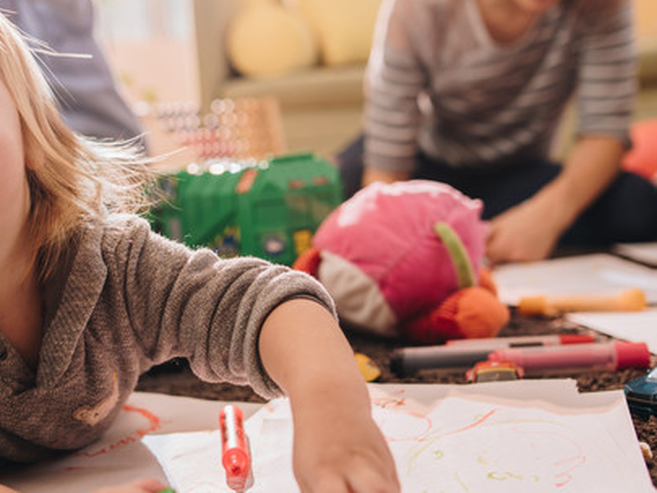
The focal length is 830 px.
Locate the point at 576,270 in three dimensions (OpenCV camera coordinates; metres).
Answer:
(0.35, 0.03, 1.26)

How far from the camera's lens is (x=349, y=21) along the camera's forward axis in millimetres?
2285

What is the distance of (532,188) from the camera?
1498mm

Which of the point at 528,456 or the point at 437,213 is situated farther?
the point at 437,213

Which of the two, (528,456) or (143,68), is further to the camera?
(143,68)

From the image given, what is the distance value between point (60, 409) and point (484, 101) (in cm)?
105

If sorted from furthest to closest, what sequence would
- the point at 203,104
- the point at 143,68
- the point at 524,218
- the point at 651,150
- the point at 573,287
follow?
the point at 143,68 → the point at 203,104 → the point at 651,150 → the point at 524,218 → the point at 573,287

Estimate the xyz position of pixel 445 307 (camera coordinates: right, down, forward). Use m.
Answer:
(0.12, 0.06, 0.90)

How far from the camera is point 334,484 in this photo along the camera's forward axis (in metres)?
0.39

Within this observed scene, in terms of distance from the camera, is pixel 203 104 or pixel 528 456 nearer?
pixel 528 456

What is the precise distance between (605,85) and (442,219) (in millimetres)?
612

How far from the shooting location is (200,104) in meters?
2.22

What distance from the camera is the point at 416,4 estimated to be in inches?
54.1

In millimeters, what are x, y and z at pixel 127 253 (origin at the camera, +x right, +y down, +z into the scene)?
(-141, 5, 568)

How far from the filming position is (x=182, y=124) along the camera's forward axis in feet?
7.86

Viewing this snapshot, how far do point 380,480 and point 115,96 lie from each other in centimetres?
88

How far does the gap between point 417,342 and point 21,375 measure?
49 centimetres

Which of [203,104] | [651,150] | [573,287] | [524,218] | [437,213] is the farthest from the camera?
[203,104]

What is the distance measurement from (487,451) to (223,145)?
1.58m

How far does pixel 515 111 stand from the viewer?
145 centimetres

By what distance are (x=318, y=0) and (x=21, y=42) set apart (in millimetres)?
1829

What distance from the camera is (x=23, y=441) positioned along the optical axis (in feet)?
1.86

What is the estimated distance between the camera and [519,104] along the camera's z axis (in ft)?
4.75
